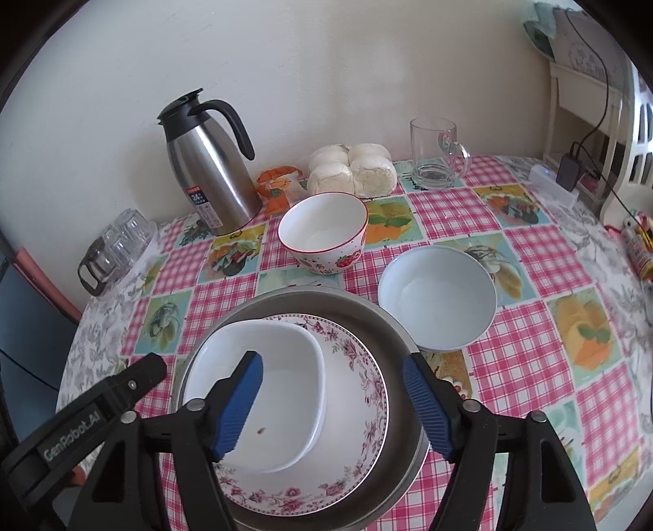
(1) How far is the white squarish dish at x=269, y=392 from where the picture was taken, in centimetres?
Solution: 20.9
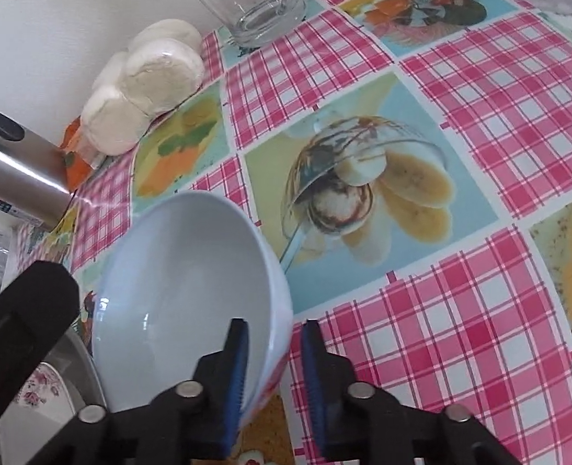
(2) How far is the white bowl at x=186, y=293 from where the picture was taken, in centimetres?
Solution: 15.2
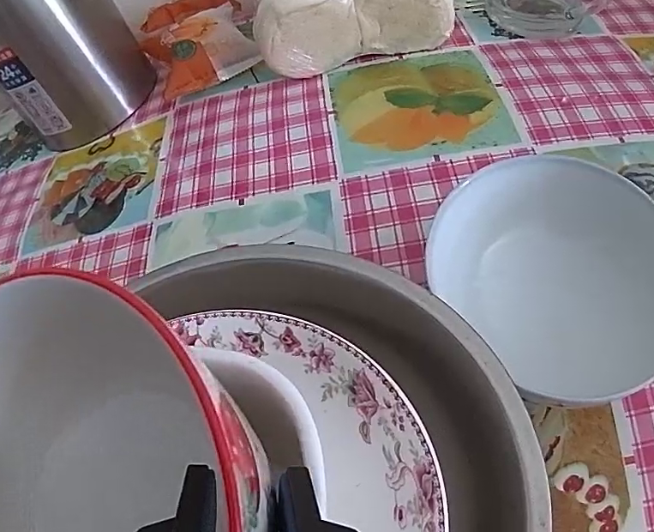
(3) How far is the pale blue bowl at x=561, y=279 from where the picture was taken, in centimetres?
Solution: 22.0
